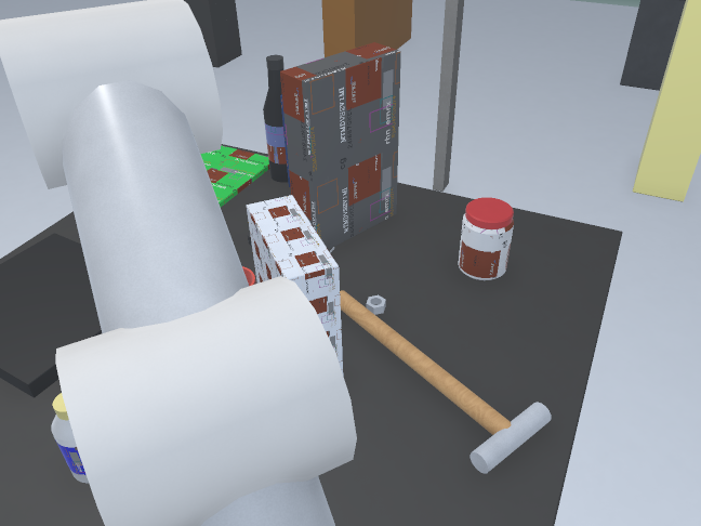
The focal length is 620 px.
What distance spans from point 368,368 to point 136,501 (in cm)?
62.7

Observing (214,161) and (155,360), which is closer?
(155,360)

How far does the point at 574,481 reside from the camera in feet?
4.64

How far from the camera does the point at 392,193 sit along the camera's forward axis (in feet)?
3.54

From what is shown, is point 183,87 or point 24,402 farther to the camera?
point 24,402

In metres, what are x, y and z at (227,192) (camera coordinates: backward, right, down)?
(-1.167, -0.228, -0.132)

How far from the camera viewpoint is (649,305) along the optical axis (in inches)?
74.36

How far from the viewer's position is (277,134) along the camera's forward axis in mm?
1152

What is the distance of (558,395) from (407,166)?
1.94 metres

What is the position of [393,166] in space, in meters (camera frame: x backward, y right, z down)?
(-1.047, 0.072, -0.163)

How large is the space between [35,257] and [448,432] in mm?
694

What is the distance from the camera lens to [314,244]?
69.8 cm

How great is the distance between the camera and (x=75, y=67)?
284 millimetres

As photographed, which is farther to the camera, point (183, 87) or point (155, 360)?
point (183, 87)

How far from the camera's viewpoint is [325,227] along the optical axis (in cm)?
100.0

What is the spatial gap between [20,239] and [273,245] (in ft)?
6.21

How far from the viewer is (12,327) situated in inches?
33.83
